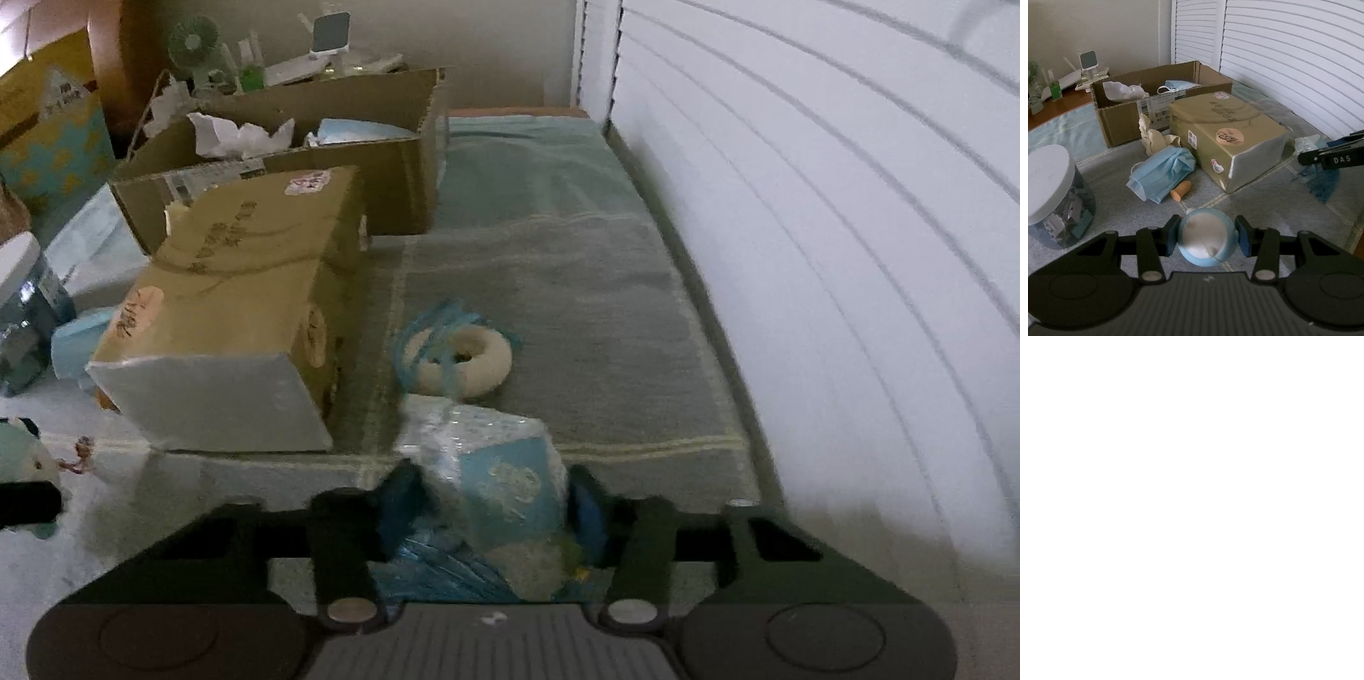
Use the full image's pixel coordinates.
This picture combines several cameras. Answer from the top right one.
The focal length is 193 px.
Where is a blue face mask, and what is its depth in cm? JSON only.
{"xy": [1164, 171], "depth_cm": 20.4}
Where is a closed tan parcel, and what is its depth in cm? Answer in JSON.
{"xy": [1226, 129], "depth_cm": 20.1}
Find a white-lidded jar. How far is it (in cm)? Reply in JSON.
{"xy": [1043, 186], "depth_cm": 12.5}
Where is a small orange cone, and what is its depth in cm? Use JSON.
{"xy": [1181, 191], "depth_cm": 20.6}
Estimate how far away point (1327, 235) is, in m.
0.181
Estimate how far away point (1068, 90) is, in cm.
57.7
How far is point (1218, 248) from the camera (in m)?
0.119
